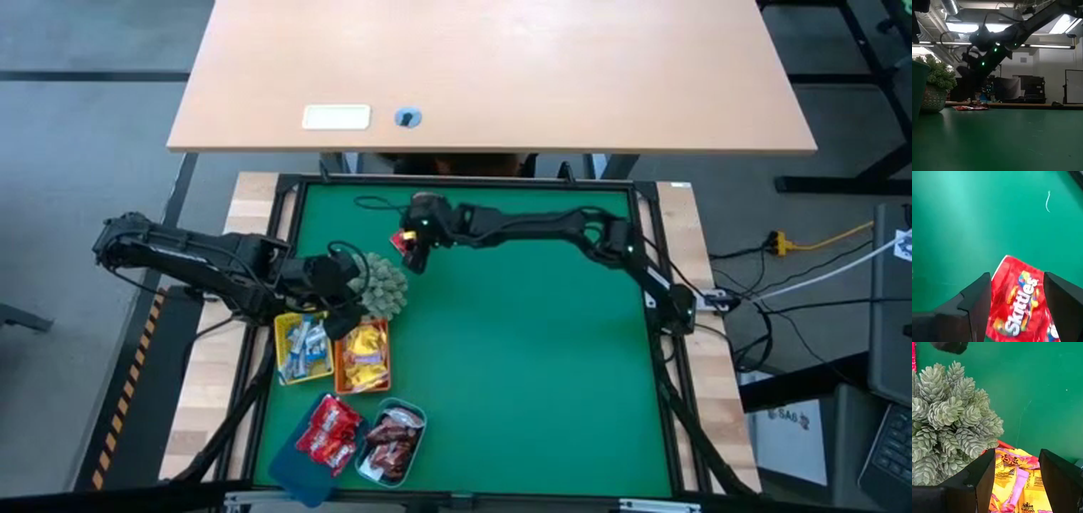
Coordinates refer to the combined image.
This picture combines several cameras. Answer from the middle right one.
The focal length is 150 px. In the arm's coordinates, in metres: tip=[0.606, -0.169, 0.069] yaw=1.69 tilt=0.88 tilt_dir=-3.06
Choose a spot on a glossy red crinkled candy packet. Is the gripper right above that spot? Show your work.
Glossy red crinkled candy packet: pixel (1023, 301)
Spot straight below the gripper: (1009, 298)
Gap right in the picture ≈ 0.014 m
Gap up in the picture ≈ -0.003 m
Picture right, in the arm's axes = (cos(yaw), sin(yaw)) = (cos(1.69), sin(1.69)) = (-0.119, 0.993)
Picture up, in the arm's axes = (-sin(yaw), cos(yaw)) = (-0.993, -0.119)
Move = gap right * picture right + gap up * picture up = 0.014 * (-0.119, 0.993) + (-0.003) * (-0.993, -0.119) = (0.001, 0.014) m
Target = tip + move = (0.606, -0.169) + (0.001, 0.014) = (0.607, -0.155) m
Length of the move = sqrt(0.001^2 + 0.014^2) = 0.014 m
Lined up (within 0.02 m)? 0.014 < 0.02, so yes
